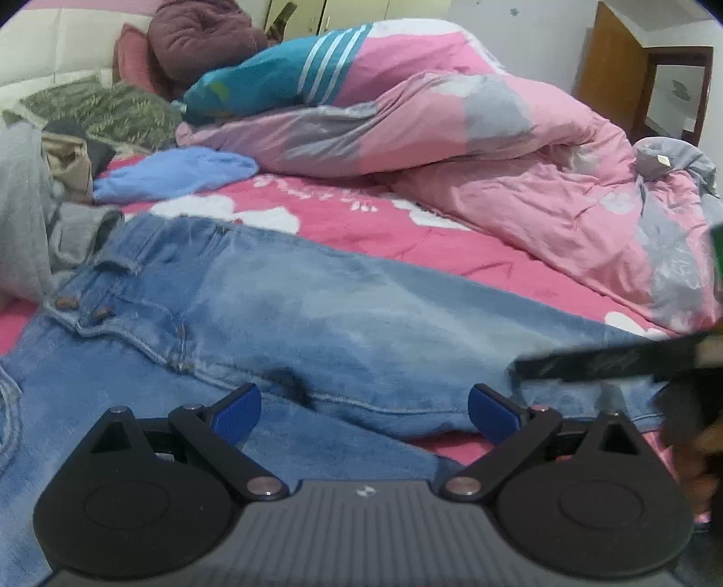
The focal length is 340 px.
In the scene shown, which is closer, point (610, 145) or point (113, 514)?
point (113, 514)

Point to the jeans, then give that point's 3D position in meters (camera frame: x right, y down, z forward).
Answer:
(289, 307), at (-0.050, -0.002, 0.226)

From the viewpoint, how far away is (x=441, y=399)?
0.569ft

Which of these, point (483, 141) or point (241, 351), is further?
point (483, 141)

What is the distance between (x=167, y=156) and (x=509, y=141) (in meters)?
0.54

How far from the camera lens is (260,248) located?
28.6cm

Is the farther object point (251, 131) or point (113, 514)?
point (251, 131)

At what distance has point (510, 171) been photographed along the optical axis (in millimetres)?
521

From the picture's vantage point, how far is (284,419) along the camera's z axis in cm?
14.6

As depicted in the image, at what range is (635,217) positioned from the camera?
47.7 cm

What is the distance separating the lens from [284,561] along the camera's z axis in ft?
0.14

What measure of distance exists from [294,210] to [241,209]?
66 millimetres

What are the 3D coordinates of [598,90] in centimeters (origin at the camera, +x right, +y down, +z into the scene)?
(159.1, -150.0, 149.9)

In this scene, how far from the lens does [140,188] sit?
12.92 inches

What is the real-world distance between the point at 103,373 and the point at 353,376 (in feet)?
0.46

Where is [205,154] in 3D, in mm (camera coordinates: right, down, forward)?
(-242, -241, 440)

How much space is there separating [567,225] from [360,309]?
0.41m

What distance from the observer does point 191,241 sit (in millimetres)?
272
